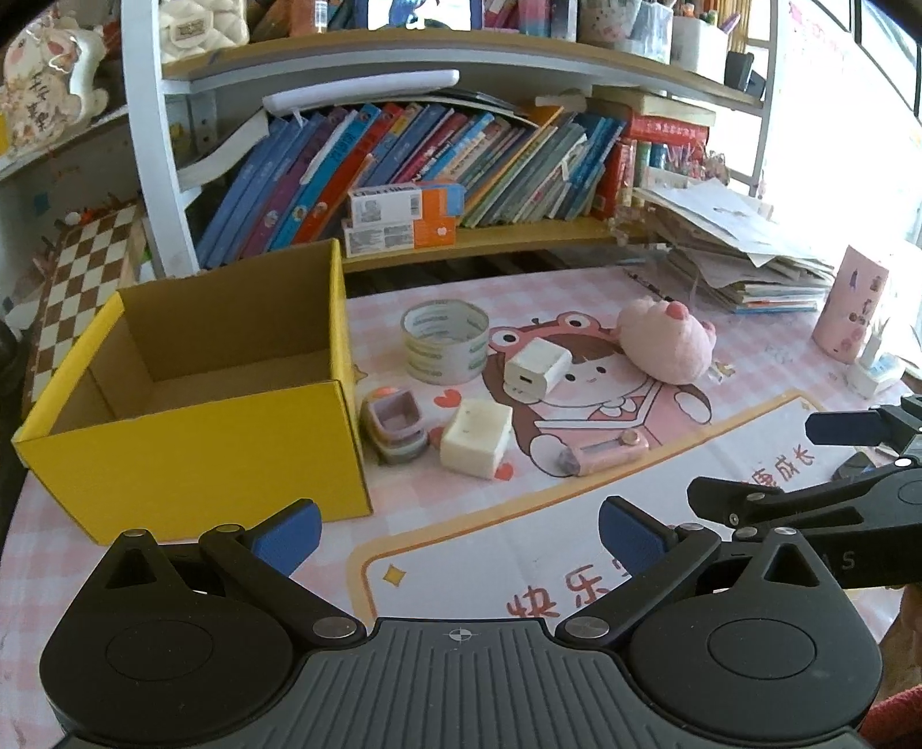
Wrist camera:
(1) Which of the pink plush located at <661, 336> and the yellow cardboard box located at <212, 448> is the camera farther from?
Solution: pink plush
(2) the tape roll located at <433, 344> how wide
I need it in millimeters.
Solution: 73
